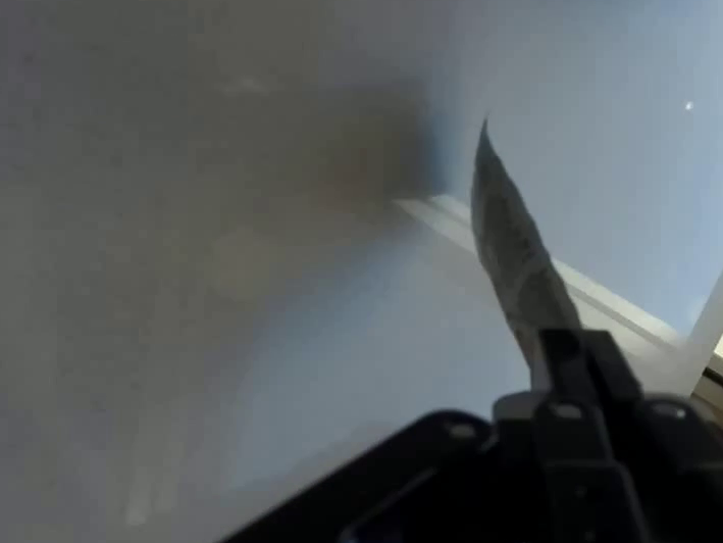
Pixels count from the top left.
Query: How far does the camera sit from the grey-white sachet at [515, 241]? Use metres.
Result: About 0.189 m
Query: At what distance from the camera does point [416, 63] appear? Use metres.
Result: About 0.189 m
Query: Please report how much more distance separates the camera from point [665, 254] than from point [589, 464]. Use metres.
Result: About 0.294 m
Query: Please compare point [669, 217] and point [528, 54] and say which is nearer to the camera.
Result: Point [528, 54]
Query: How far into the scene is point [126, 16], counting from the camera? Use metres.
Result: About 0.135 m
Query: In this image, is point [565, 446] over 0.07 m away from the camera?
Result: Yes
